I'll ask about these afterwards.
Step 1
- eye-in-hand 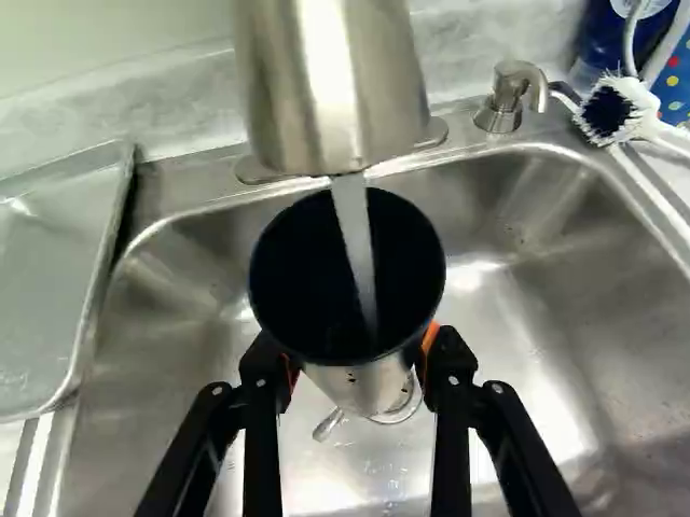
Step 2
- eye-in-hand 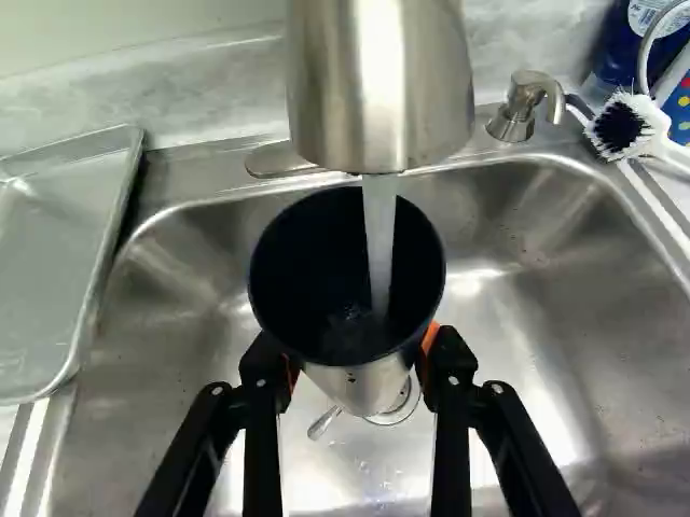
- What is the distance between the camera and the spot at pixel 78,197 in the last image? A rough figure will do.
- I'd estimate 30 cm.
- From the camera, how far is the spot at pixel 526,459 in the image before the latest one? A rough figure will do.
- 9 cm.
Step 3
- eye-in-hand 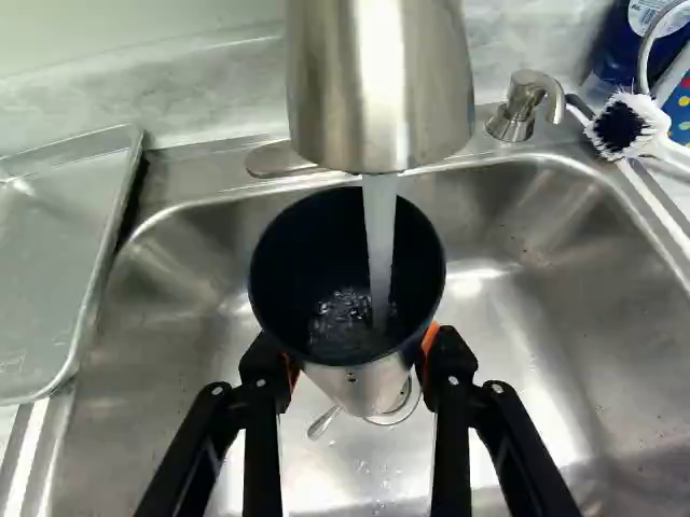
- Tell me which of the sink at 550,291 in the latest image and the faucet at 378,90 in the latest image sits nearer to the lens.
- the faucet
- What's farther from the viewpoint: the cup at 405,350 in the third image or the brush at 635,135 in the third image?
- The brush is deeper.
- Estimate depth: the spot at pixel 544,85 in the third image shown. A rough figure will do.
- 24 cm from the camera.
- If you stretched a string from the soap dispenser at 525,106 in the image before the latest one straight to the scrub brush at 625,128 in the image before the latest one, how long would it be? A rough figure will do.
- I get 10 cm.
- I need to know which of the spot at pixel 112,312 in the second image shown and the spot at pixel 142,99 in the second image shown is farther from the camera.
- Probably the spot at pixel 142,99 in the second image shown.
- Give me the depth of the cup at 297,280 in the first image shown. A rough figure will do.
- It's roughly 13 cm from the lens.
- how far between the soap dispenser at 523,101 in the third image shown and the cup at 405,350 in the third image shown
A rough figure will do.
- Around 32 cm.
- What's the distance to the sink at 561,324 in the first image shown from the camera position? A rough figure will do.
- About 33 cm from the camera.
